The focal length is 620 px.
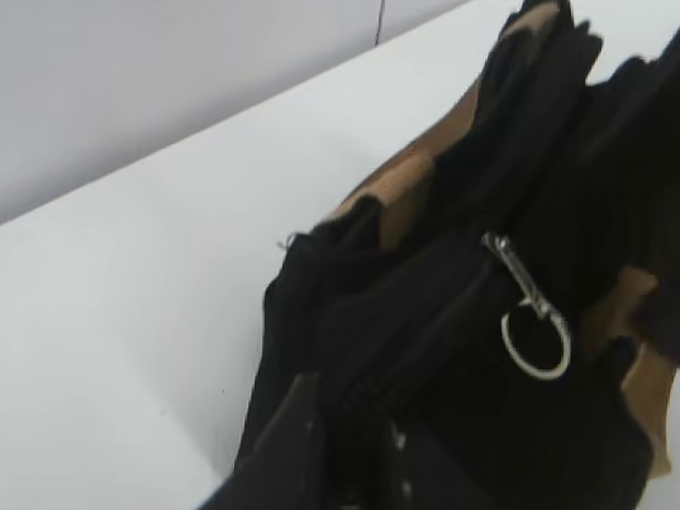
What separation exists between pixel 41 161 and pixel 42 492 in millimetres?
224

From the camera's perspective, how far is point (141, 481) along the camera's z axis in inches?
10.59

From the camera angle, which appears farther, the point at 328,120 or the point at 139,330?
the point at 328,120

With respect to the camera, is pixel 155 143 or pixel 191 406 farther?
pixel 155 143

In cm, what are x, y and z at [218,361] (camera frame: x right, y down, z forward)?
(-6.2, 5.4, 31.5)

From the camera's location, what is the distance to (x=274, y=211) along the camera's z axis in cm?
38.3

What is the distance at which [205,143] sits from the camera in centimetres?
41.6

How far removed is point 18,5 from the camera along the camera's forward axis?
0.337 m

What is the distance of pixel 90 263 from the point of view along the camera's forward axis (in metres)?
0.338

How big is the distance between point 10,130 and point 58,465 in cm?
21.4

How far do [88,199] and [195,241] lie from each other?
70 millimetres

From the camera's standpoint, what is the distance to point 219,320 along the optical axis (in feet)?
1.080

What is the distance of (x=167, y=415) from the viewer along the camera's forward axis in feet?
0.955

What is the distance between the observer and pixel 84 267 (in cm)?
33.6

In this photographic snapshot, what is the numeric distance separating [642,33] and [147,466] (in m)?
0.526

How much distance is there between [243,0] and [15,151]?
17.9 cm

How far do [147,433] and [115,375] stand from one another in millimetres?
35

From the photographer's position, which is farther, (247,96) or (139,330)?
(247,96)

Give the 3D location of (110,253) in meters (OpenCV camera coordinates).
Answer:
(-0.127, -0.001, 0.345)

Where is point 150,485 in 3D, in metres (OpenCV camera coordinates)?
(-0.082, 0.099, 0.268)

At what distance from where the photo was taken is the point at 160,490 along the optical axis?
268 mm
